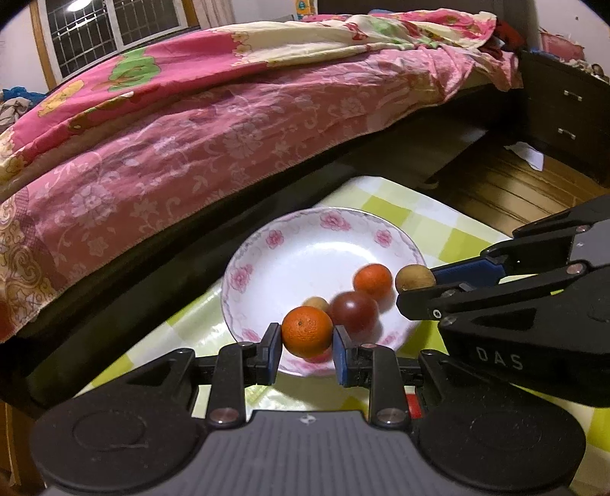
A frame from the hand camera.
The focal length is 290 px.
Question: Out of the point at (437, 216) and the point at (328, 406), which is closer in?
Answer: The point at (328, 406)

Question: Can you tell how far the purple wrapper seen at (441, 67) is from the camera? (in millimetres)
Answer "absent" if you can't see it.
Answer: absent

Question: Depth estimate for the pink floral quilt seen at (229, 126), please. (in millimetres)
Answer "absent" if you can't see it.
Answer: 251 millimetres

